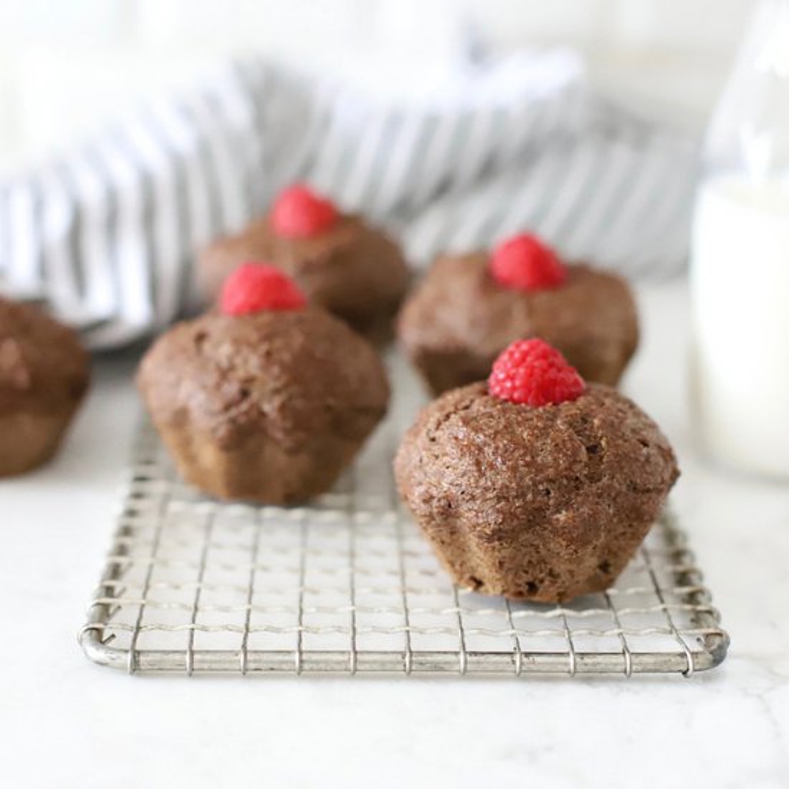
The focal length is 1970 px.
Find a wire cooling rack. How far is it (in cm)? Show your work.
Pixel: (362, 587)
Edge pixels: (109, 564), (723, 633)
Apparent size = sqrt((723 - 109)**2 + (633 - 564)**2) = 618 px
True size ~ 14.8 cm
Depth = focal length * true size / apparent size = 1970 * 14.8 / 618 = 47.2 cm
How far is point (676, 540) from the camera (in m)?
0.500
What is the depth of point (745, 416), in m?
0.542
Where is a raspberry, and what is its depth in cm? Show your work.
Pixel: (534, 375)
Edge pixels: (492, 369), (584, 385)
Apparent size = sqrt((584 - 492)**2 + (385 - 369)**2) = 93 px
True size ~ 2.3 cm
Depth = focal length * true size / apparent size = 1970 * 2.3 / 93 = 48.7 cm
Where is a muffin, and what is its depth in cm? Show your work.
Pixel: (535, 478)
Edge pixels: (395, 466), (670, 487)
Apparent size = sqrt((670 - 395)**2 + (487 - 466)**2) = 276 px
True size ~ 6.6 cm
Depth = focal length * true size / apparent size = 1970 * 6.6 / 276 = 47.1 cm
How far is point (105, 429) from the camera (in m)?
0.574
